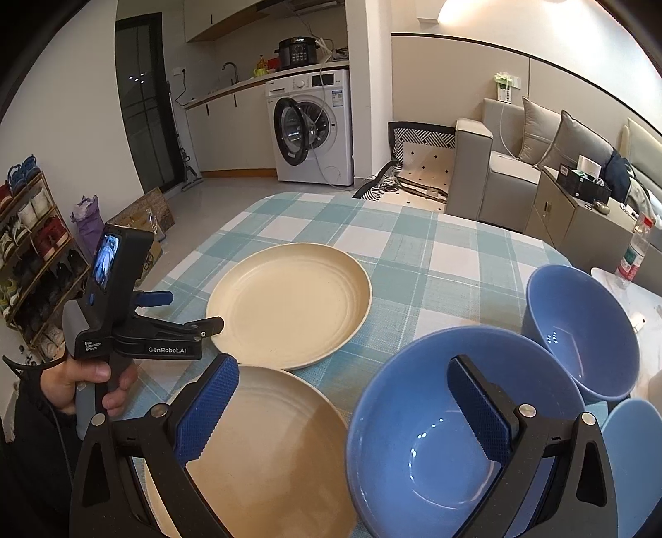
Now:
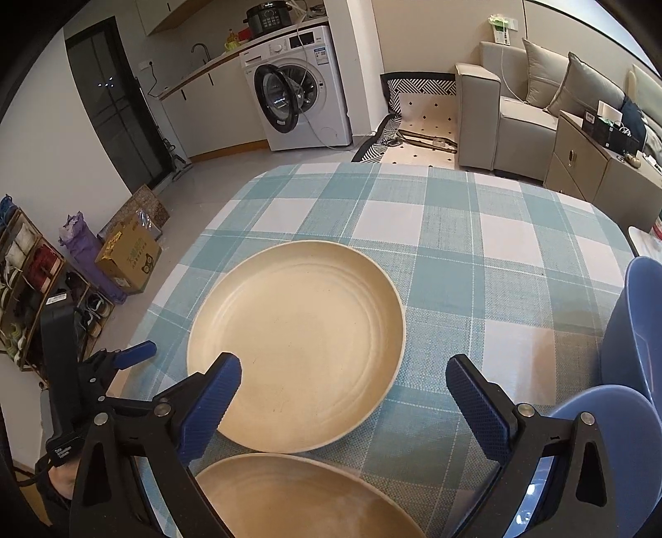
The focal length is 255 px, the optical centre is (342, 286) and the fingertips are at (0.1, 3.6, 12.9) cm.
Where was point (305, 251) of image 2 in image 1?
[305, 251]
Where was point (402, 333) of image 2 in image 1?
[367, 309]
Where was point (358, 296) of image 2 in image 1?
[341, 283]
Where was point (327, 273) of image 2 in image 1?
[320, 267]
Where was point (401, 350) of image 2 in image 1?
[362, 319]
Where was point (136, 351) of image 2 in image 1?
[157, 296]
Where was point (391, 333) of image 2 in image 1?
[361, 307]
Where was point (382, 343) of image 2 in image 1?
[354, 312]
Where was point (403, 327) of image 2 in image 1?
[368, 305]
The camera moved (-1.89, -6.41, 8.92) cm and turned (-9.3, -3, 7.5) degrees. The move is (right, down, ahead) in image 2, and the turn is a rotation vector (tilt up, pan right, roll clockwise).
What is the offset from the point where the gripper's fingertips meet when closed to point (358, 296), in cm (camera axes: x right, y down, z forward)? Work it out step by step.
In image 1: (341, 283)
Lens distortion: small
With the camera's turn undone = (341, 283) rotated by (9.3, 3, -7.5) degrees = (351, 241)
Parallax in y = 241 - 296 = -55 px
Pixels from centre = 241 - 286 = -45 px
Depth = (focal length * move down - pixels from centre * move ahead) / parallax = (255 * (-6.41) - (-45) * 8.92) / (-55) = (-1634.55 - (-401.4)) / (-55) = -1233.15 / (-55) = 22.4 cm
Right of the camera = (x - centre x) * depth / focal length = (358 - 342) * 22.4 / 255 = 1.4 cm
Down from the camera = (y - centre y) * depth / focal length = (296 - 286) * 22.4 / 255 = 0.9 cm
From the fingertips = (right, down, depth) - fingertips = (1.4, 0.9, 22.4) - (0.1, 3.6, 12.9) = (1.3, -2.7, 9.5) cm
Between the fingers? no
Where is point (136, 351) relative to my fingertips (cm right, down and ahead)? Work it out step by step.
In image 1: (157, 296)
Lens distortion: too large to triangulate
Depth ≈ 20.1 cm
Right of the camera ≈ -22.4 cm
Down from the camera ≈ 7.1 cm
From the fingertips = (right, down, depth) - fingertips = (-22.4, 7.1, 20.1) - (0.1, 3.6, 12.9) = (-22.5, 3.5, 7.2) cm
Between the fingers? no
